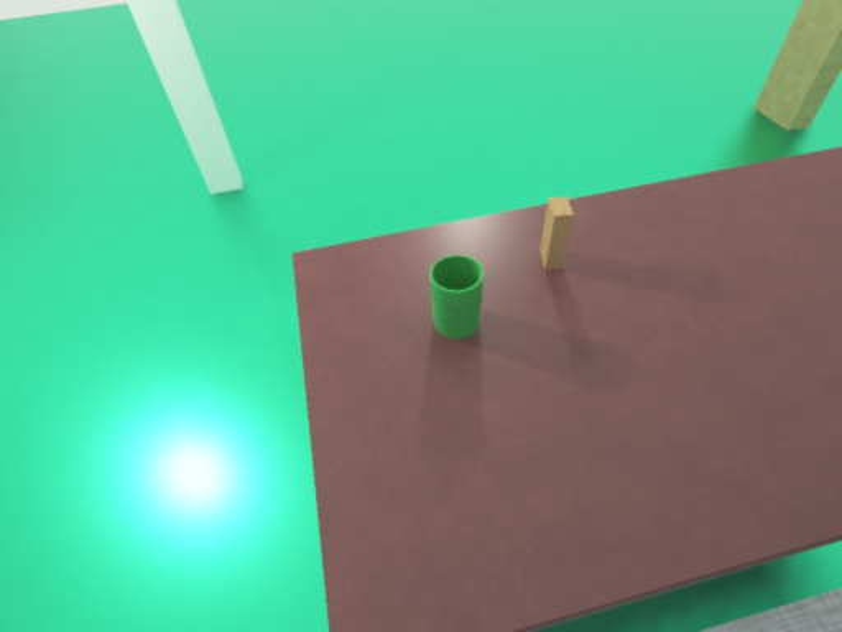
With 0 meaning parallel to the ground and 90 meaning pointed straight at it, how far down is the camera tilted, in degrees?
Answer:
approximately 49 degrees
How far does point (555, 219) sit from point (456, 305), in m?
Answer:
approximately 0.227 m
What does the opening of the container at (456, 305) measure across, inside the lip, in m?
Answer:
approximately 0.073 m
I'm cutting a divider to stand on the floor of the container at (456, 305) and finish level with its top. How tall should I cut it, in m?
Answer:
approximately 0.104 m
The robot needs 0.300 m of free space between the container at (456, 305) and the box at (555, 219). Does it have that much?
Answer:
nope
